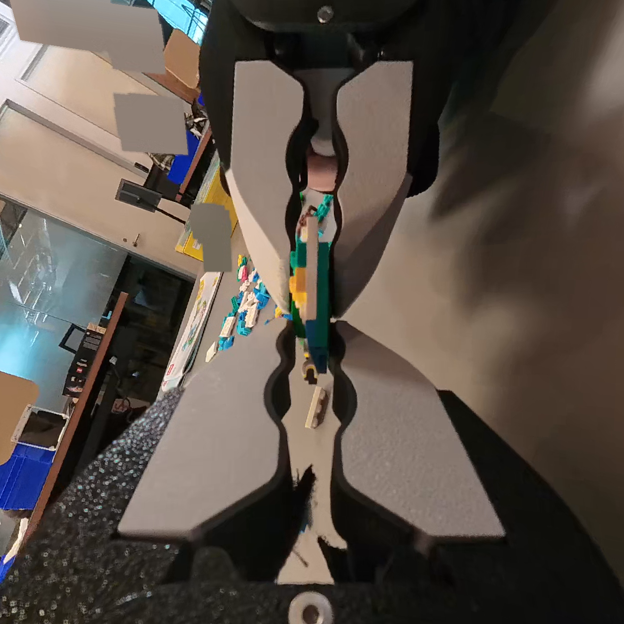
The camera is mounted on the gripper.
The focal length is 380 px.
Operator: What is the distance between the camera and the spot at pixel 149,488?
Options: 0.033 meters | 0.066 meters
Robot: 0.066 meters
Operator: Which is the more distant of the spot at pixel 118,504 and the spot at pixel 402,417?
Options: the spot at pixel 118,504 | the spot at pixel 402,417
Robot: the spot at pixel 402,417
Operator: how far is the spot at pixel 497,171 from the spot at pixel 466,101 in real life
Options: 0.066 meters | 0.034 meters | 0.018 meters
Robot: 0.066 meters
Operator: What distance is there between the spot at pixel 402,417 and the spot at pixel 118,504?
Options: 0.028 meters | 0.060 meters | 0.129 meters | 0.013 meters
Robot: 0.060 meters
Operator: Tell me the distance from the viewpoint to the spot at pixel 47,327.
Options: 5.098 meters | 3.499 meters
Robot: 3.499 meters
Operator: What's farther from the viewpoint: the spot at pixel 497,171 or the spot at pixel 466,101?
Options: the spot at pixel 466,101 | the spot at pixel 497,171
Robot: the spot at pixel 466,101
